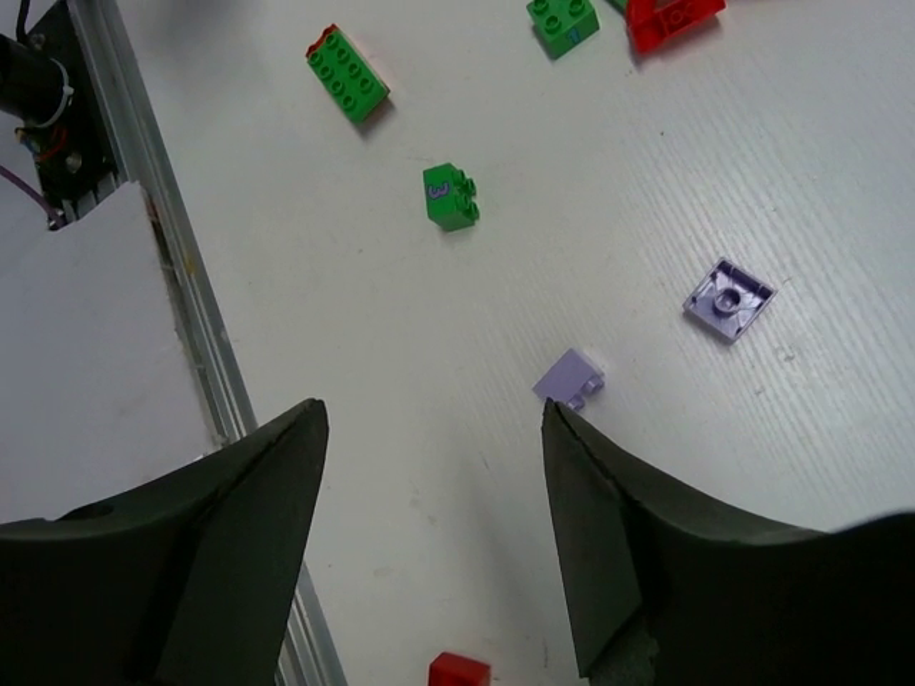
<question>how far do the fingers have to go forward to get to the green brick at 345,72</question>
<answer>It's 30.6 cm.</answer>
<question>how far do the fingers have to go forward to get to the small green lego at 452,207</question>
<answer>It's 19.8 cm.</answer>
<question>how far do the fingers have to go forward to get to the red lego at 649,25</question>
<answer>It's 25.9 cm.</answer>
<question>how far do the fingers have to go forward to get to the purple brick at 574,378</question>
<answer>It's 9.8 cm.</answer>
<question>In the photo, does the red lego at 649,25 appear to the left of the hand? (yes/no)</question>
<answer>No</answer>
<question>If you want to line up with the purple brick at 574,378, is it a left or a right move?</question>
<answer>Pretty sure it's right.</answer>
